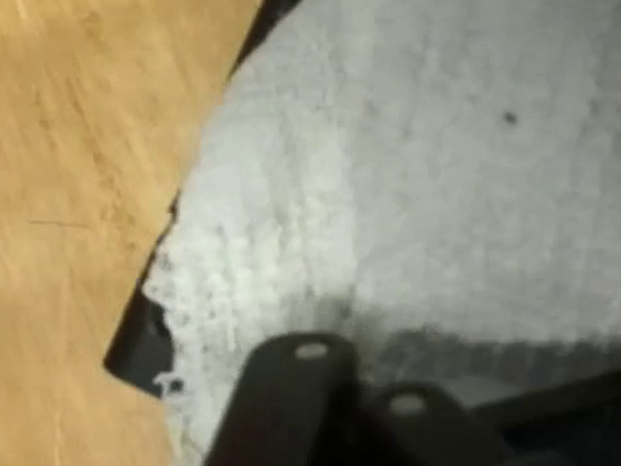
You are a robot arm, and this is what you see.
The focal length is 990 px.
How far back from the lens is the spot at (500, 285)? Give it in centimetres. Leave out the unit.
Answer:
13.7
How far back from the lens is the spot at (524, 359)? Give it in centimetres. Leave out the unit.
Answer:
13.7
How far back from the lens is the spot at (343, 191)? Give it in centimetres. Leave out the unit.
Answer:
14.9
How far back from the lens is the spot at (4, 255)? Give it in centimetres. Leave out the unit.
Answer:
33.6
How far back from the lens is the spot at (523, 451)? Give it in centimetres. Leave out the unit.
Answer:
10.7
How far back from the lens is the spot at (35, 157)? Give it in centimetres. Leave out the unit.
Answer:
32.9
